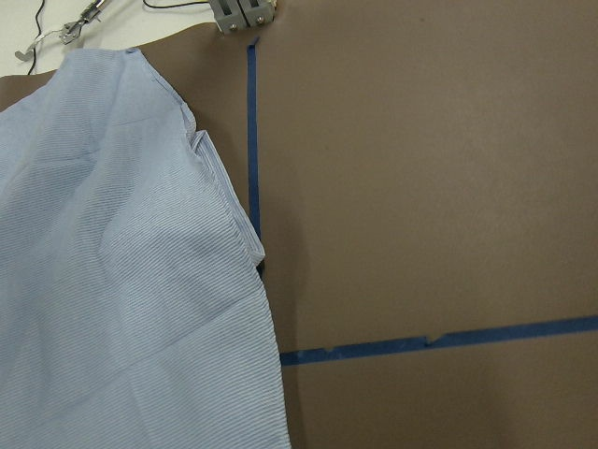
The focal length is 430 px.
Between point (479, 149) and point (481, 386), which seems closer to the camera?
point (481, 386)

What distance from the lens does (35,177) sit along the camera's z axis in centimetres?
44.2

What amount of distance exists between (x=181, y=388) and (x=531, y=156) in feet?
1.065

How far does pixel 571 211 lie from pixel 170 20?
49.5cm

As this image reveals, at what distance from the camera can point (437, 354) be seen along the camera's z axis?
0.296 m

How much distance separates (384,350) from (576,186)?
0.185m

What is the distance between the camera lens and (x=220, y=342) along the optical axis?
13.27 inches

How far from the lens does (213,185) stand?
0.382 meters

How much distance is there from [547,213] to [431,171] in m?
0.090

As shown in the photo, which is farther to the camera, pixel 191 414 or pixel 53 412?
pixel 53 412

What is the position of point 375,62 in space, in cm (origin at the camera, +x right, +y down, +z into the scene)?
(7.3, -15.6, 41.8)

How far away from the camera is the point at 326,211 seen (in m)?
0.365

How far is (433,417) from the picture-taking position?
28.2 centimetres

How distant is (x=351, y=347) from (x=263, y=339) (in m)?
0.066

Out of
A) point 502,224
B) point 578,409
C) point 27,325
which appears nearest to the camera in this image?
point 578,409

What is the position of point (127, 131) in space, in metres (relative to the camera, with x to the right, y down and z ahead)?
(-0.177, -0.094, 0.442)

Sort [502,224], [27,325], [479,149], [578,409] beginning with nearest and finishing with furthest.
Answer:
[578,409] → [502,224] → [479,149] → [27,325]

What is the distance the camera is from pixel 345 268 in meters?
0.339

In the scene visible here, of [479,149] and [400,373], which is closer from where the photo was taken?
[400,373]

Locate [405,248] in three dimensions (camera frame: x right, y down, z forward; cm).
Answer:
(8.1, 1.9, 33.4)

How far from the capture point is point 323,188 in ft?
1.233

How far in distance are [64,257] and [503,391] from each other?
39.4 centimetres

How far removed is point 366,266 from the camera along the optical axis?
33.5 cm
